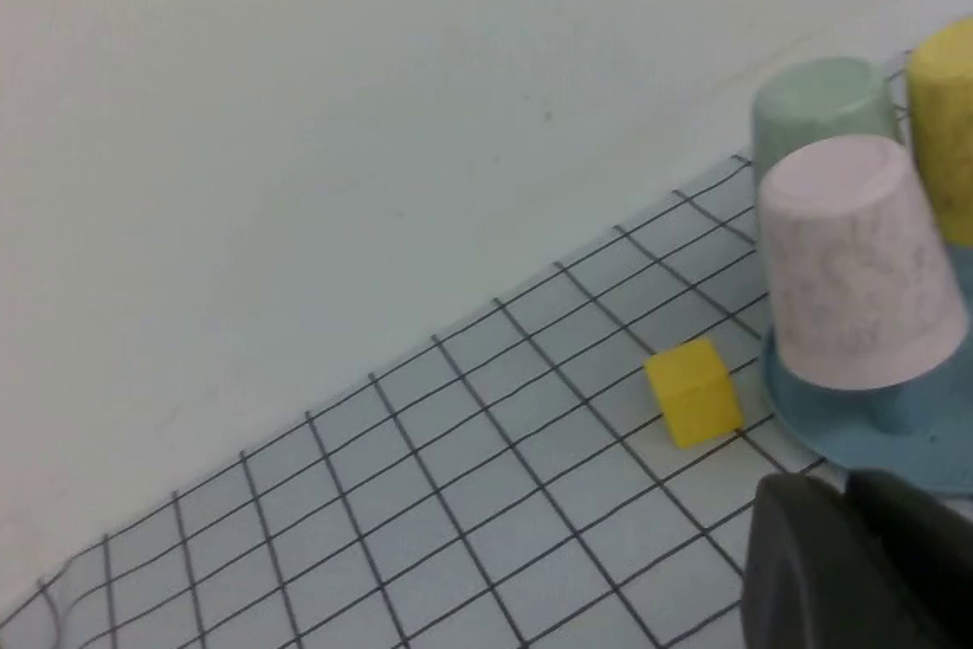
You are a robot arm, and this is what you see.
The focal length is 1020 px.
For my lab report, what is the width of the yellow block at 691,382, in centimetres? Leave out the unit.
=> 3.9
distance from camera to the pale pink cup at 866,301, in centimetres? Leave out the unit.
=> 43.4
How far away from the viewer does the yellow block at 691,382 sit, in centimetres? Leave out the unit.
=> 54.9
